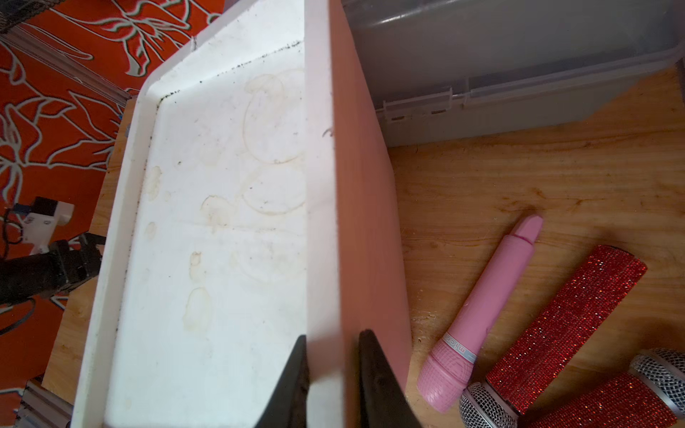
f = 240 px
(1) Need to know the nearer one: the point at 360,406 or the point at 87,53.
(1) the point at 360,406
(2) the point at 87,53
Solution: (1) the point at 360,406
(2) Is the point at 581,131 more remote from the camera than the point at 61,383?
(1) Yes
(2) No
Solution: (2) No
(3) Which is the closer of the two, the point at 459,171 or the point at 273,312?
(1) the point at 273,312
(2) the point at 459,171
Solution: (1) the point at 273,312
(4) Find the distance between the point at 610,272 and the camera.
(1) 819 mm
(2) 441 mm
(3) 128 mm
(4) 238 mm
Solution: (4) 238 mm
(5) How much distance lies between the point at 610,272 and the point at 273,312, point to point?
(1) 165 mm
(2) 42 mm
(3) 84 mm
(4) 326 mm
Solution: (4) 326 mm
